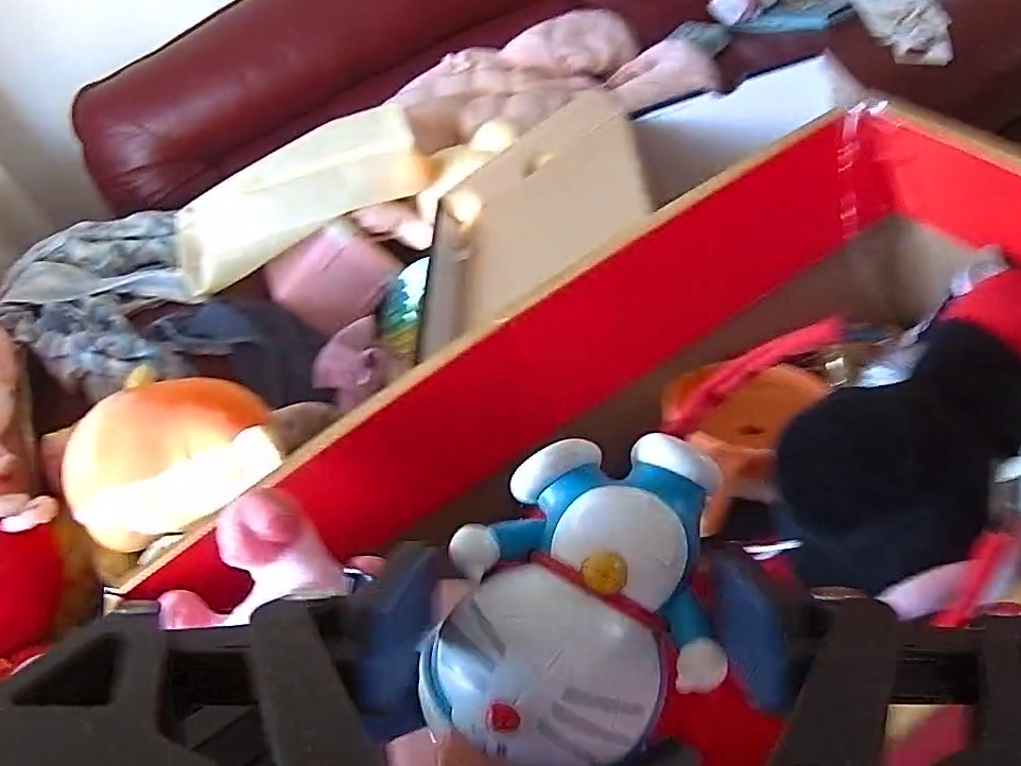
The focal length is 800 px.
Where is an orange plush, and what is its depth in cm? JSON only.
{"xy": [725, 404], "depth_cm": 40.3}
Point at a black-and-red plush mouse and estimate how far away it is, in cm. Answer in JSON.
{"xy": [927, 425], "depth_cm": 26.6}
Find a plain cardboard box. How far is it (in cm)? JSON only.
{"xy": [546, 213], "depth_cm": 77.9}
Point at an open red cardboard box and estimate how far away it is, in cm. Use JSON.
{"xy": [556, 319], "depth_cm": 40.3}
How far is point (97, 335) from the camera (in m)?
0.83
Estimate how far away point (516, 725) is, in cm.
12.0
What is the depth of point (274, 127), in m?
1.26
